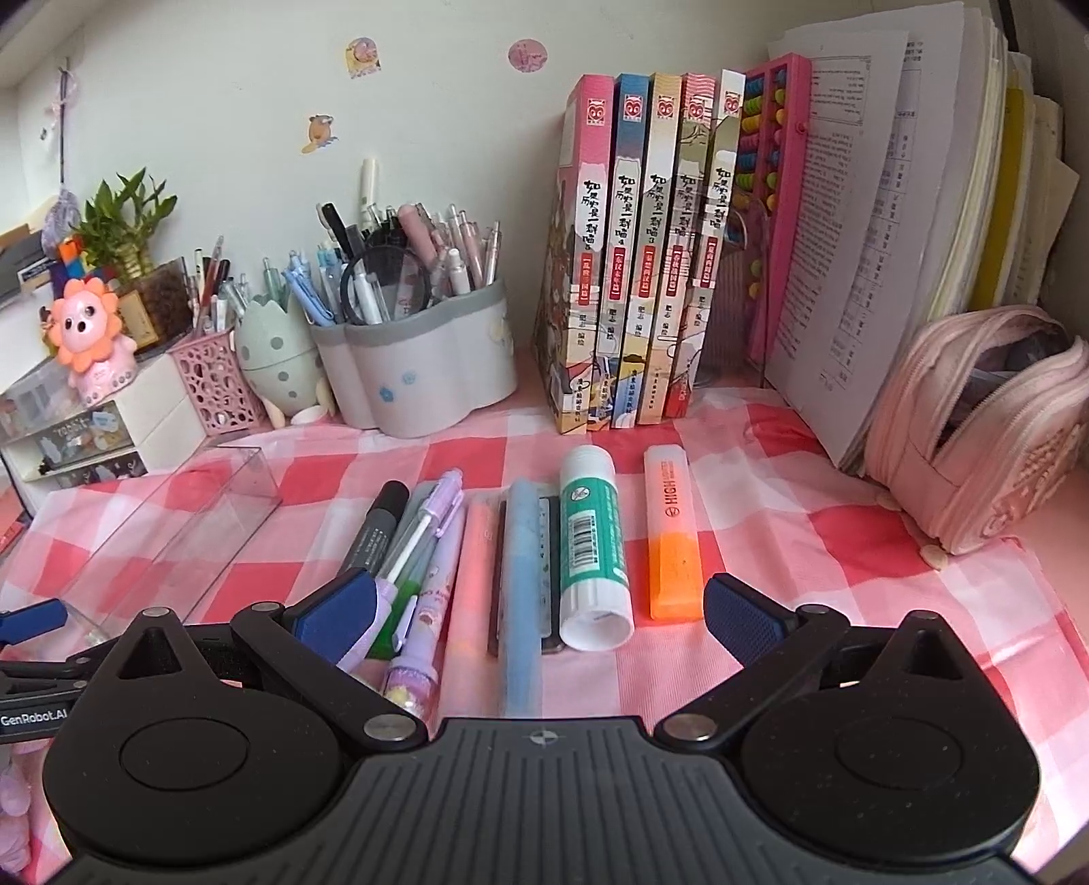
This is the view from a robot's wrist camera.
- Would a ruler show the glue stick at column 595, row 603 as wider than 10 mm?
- Yep
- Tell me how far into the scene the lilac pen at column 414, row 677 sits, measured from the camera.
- 17.9 cm
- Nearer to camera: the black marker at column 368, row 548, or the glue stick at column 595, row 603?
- The glue stick
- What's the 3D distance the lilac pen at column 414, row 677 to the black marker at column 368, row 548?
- 8.1 cm
